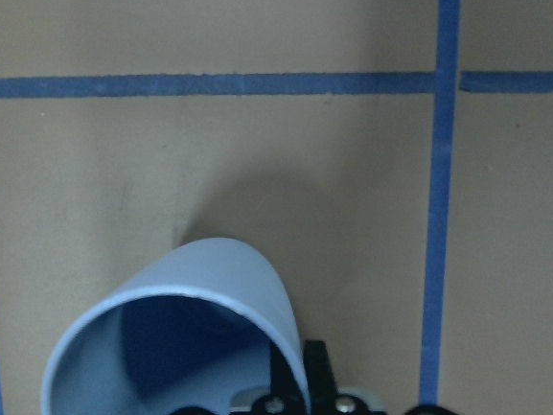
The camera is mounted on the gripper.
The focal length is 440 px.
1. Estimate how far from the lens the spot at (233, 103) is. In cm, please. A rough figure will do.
21
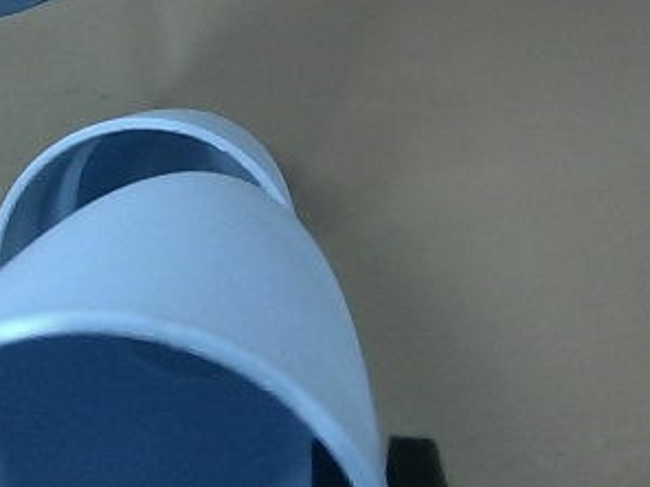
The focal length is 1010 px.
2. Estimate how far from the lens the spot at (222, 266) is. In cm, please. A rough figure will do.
16
